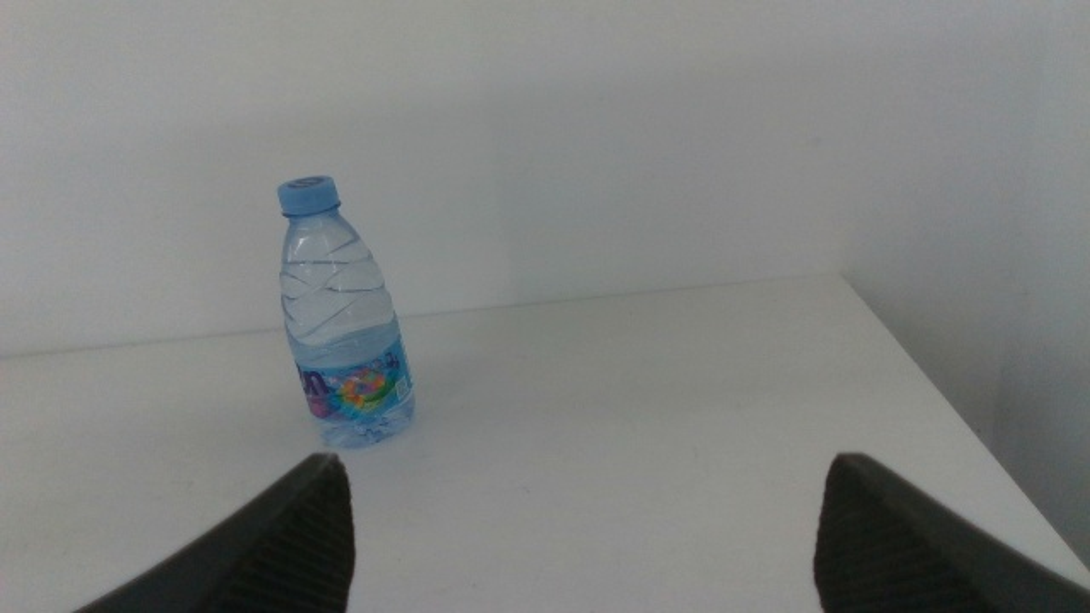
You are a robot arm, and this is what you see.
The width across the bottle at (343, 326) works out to 63 mm.
